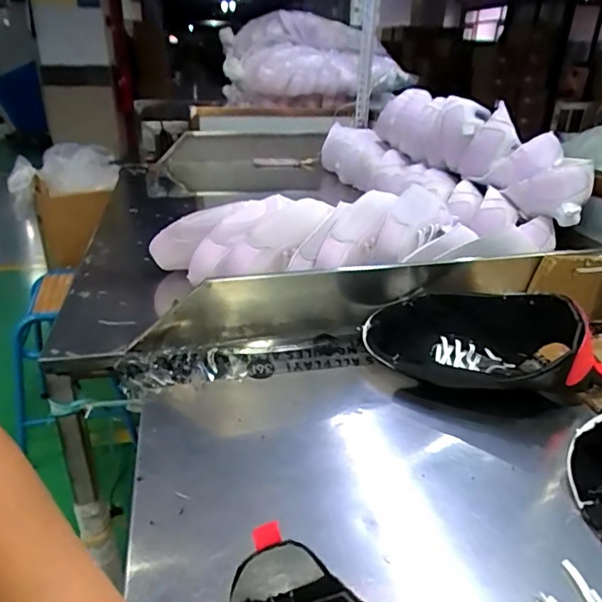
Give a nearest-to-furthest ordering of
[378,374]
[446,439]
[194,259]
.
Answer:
[446,439] → [378,374] → [194,259]

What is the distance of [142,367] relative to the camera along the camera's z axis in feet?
2.10

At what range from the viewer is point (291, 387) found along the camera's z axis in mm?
604

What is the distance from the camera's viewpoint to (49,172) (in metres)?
2.34

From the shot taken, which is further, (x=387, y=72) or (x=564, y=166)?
(x=387, y=72)

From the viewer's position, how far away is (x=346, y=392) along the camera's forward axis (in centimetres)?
60.0

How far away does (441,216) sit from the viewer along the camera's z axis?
0.81m

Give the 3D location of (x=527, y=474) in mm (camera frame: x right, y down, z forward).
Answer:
(214, 164, 484)

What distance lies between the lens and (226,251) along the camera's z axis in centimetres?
74.8

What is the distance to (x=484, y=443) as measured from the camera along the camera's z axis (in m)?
0.53

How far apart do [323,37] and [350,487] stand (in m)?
1.79

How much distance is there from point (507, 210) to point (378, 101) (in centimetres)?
129.7

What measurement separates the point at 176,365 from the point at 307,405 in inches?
7.09

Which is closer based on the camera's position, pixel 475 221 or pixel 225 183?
pixel 475 221

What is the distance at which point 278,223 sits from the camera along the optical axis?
2.566 feet

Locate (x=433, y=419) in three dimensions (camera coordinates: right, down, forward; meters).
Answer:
(0.145, 0.129, 0.559)

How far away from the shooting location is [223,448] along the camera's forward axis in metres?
0.51

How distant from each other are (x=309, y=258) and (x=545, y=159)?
0.48m

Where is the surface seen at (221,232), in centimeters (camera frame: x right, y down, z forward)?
(-11.9, -10.4, 77.2)

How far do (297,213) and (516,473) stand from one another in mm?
471

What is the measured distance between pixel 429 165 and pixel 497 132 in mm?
189

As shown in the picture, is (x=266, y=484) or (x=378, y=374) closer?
(x=266, y=484)

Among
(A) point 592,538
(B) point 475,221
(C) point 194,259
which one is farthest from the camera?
(B) point 475,221
